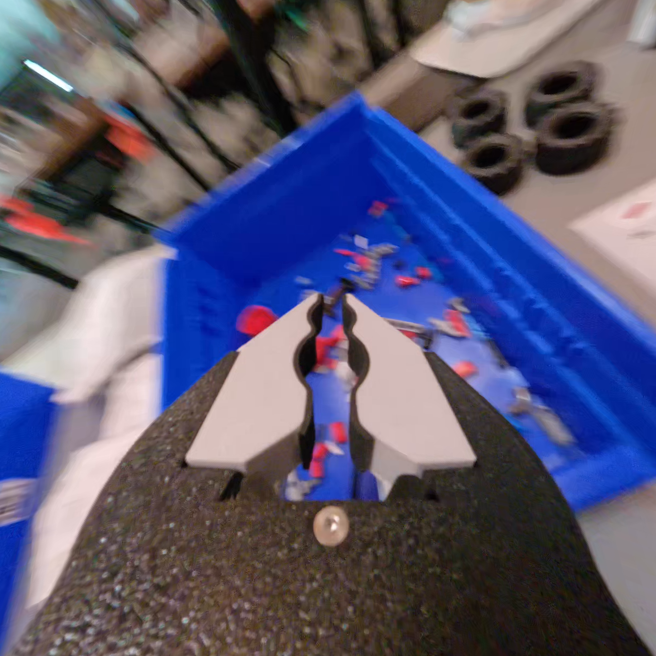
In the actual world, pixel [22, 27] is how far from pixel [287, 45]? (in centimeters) Roughly 308.5 cm
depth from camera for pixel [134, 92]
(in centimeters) Roughly 112.8 cm
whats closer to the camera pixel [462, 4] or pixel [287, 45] Pixel [462, 4]
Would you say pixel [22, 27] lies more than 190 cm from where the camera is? Yes
